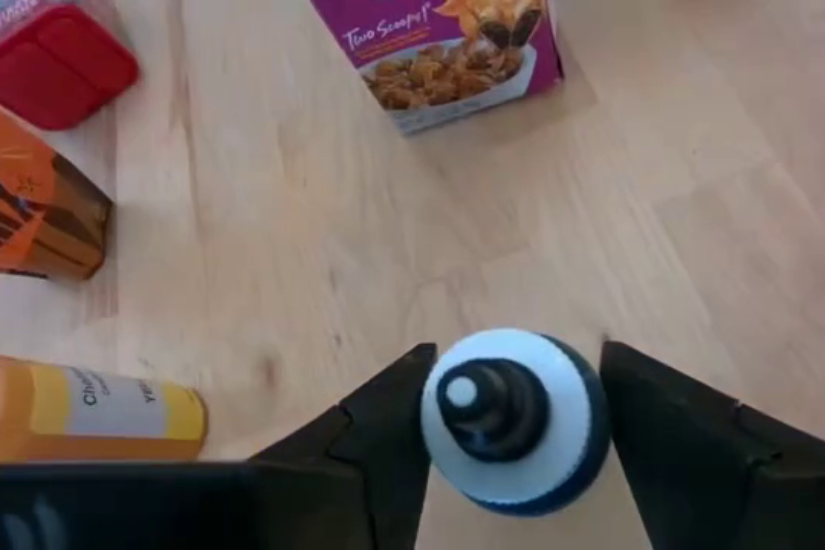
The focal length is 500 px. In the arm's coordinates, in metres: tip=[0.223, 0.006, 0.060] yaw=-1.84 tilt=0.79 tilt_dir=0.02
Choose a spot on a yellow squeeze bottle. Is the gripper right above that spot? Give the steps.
Yellow squeeze bottle: pixel (92, 413)
Where the gripper would land: (518, 361)
Error right in the picture ~ -0.132 m
Error up in the picture ~ -0.006 m
Picture right, in the arm's axes = (cos(yaw), sin(yaw)) = (cos(-1.84), sin(-1.84)) = (-0.266, -0.964)
Picture up, in the arm's axes = (-sin(yaw), cos(yaw)) = (0.964, -0.266)
Move = error right * picture right + error up * picture up = -0.132 * (-0.266, -0.964) + (-0.006) * (0.964, -0.266) = (0.029, 0.129) m
Target = tip + move = (0.223, 0.006) + (0.029, 0.129) = (0.252, 0.135) m
Length of the move = sqrt(0.029**2 + 0.129**2) = 0.132 m
Lined up (within 0.02 m)? 0.132 >= 0.02, so no
